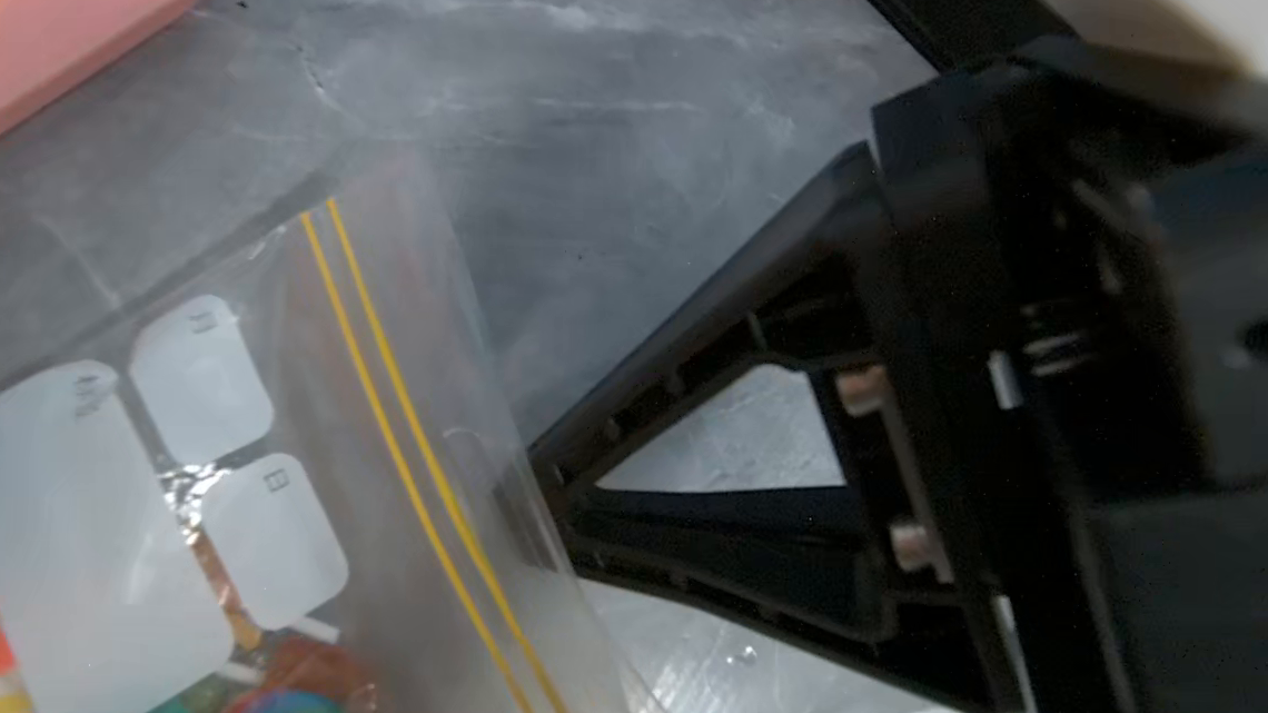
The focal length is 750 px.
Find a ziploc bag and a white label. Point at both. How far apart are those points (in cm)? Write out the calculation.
Ziploc bag: at (170, 497), depth ≈ 13.8 cm
White label: at (267, 525), depth ≈ 14.5 cm
Offset in the image plane ≈ 1.6 cm
Depth offset = 14.5 − 13.8 = 0.7 cm
Distance = √(offset in the image plane² + depth offset²) = √(1.6² + 0.7²) = 1.7 cm
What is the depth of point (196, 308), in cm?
15.8
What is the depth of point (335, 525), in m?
0.152
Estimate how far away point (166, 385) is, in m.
0.148
